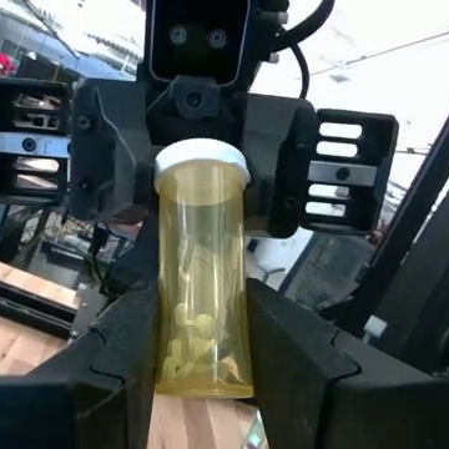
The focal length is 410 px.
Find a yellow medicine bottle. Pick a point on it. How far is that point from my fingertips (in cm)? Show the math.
Where the fingertips would meet: at (207, 298), depth ≈ 11.0 cm
Yellow medicine bottle: at (202, 287), depth ≈ 9.7 cm
Forward = object depth - fingertip depth = 9.7 - 11.0 = -1.3 cm
Right of the fingertips ≈ -0.2 cm
Down from the fingertips ≈ -0.5 cm
Total distance = √(forward² + right² + down²) = √((-1.3)² + (-0.2)² + (-0.5)²) = 1.4 cm
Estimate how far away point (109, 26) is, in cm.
471.0
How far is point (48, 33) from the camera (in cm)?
477.2
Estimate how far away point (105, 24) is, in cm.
470.6
